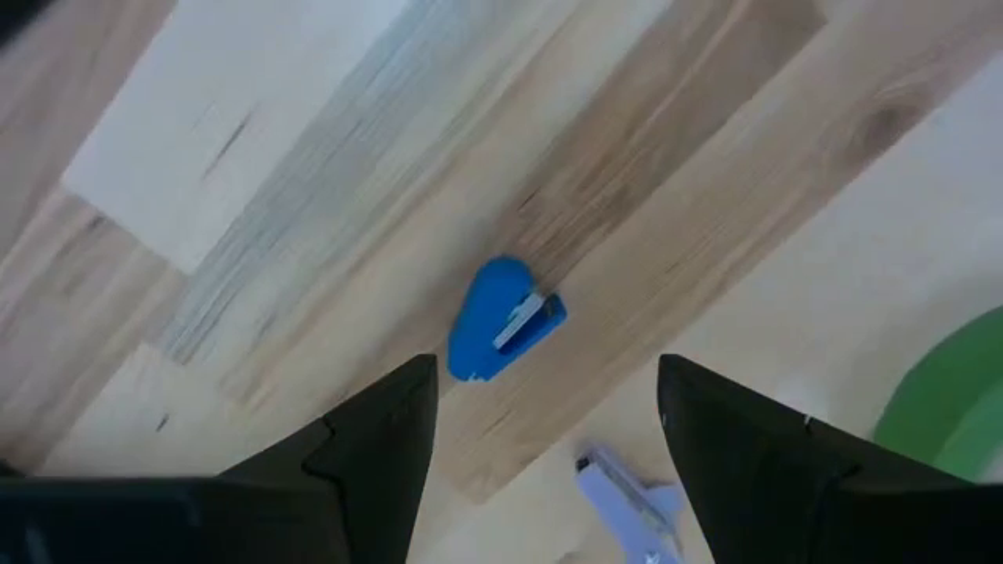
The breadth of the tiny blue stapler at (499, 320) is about 2.5 cm.
